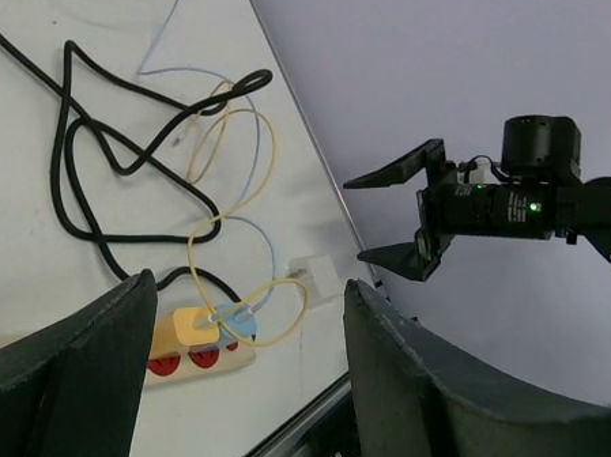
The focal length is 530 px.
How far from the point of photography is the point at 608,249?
1.595ft

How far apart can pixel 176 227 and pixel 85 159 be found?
0.11m

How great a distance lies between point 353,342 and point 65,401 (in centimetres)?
7.4

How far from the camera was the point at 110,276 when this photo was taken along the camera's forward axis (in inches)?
16.86

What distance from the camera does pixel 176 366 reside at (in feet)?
1.34

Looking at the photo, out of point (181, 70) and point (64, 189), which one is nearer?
point (64, 189)

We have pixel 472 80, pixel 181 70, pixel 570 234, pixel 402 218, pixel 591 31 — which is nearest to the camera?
pixel 570 234

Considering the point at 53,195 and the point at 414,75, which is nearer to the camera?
the point at 53,195

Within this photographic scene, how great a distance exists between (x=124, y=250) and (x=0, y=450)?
0.40m

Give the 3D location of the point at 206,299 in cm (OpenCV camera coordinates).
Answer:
(-8.9, 6.4, 47.1)

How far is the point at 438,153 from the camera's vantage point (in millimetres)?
609

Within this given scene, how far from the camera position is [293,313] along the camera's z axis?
61.8cm

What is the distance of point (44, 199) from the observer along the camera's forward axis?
40.5cm

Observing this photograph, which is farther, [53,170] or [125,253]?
[125,253]

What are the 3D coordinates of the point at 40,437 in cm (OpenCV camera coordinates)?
(-3.9, 3.1, 7.6)

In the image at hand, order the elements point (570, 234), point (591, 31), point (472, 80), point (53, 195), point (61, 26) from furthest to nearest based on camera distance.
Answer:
point (472, 80) > point (591, 31) > point (570, 234) > point (61, 26) > point (53, 195)

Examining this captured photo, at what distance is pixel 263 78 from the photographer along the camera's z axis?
447mm

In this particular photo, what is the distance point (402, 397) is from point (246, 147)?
2.005 feet

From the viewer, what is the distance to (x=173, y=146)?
0.56 metres

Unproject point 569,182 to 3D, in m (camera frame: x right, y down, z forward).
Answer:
(0.246, -0.043, 0.511)

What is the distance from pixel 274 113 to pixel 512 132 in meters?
0.35

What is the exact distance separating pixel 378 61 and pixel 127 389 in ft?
2.65

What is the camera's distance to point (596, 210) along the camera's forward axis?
1.597 ft
